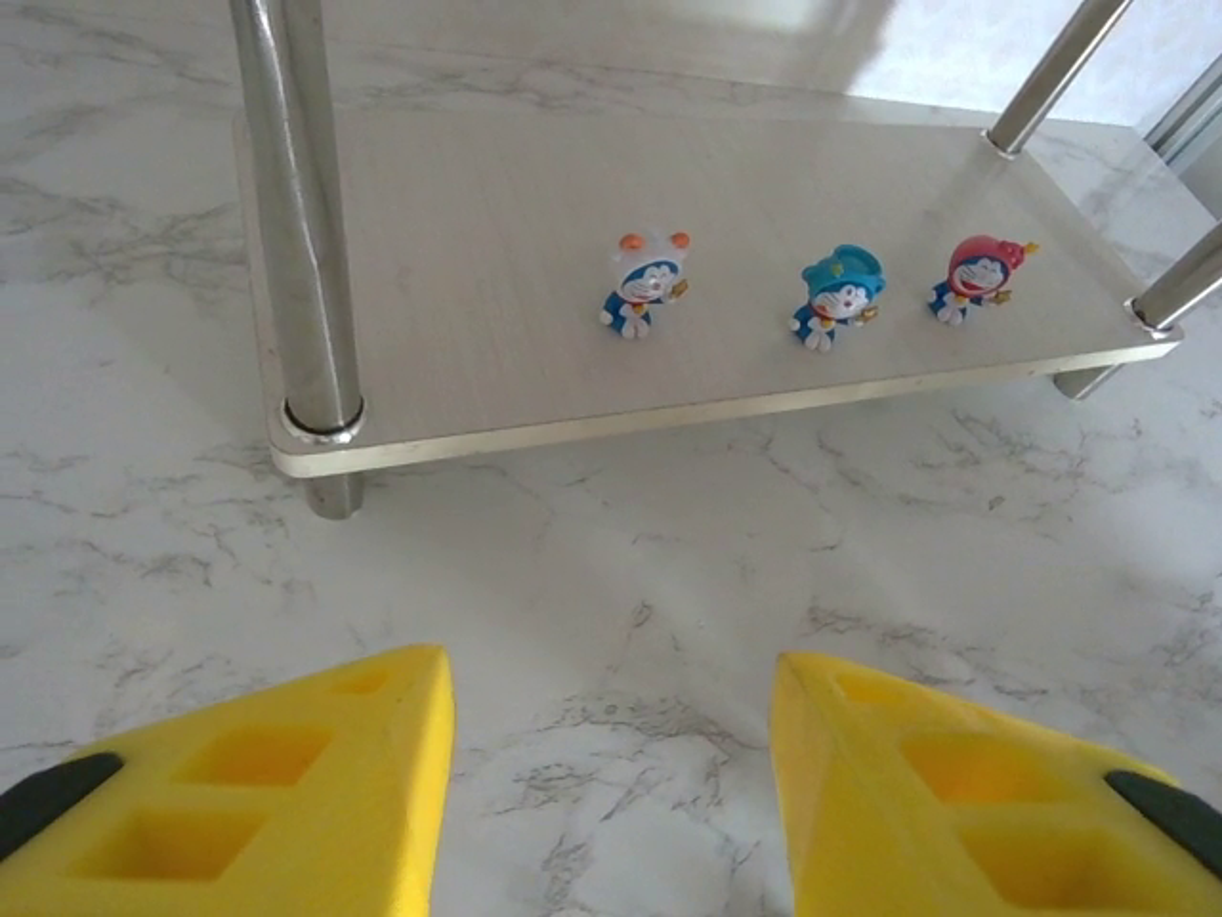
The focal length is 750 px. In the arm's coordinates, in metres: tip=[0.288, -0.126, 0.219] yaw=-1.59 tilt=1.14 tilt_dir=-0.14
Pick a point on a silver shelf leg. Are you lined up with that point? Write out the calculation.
Silver shelf leg: pixel (281, 52)
Where the gripper would land if lowered straight down: (466, 867)
Error right in the image ≈ -0.073 m
Error up in the image ≈ 0.127 m
Image right, in the arm's axes = (cos(yaw), sin(yaw)) = (cos(-1.59), sin(-1.59)) = (-0.019, -1.000)
Image up, in the arm's axes = (-sin(yaw), cos(yaw)) = (1.000, -0.019)
Move = error right × image right + error up × image up = -0.073 × (-0.019, -1.000) + 0.127 × (1.000, -0.019) = (0.128, 0.071) m
Goal = tip + move = (0.288, -0.126) + (0.128, 0.071) = (0.416, -0.055) m
Distance to move = √(0.128² + 0.071²) = 0.146 m
Lined up (within 0.02 m)? 0.146 ≥ 0.02, so no
